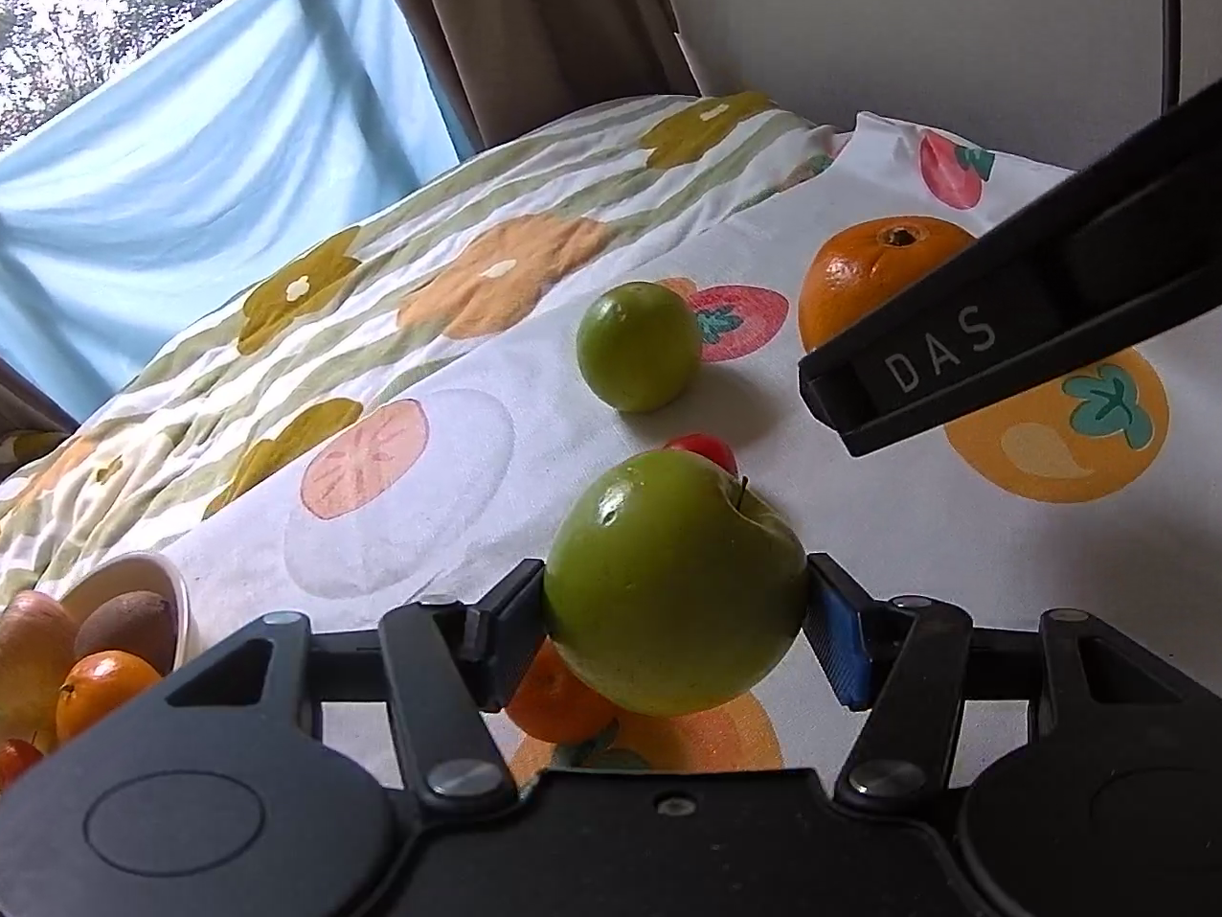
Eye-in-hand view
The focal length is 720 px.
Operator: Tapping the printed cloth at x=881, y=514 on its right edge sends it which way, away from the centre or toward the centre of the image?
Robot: toward the centre
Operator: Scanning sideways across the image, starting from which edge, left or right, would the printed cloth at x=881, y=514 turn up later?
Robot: left
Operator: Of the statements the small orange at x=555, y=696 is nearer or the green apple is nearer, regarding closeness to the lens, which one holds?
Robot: the green apple is nearer
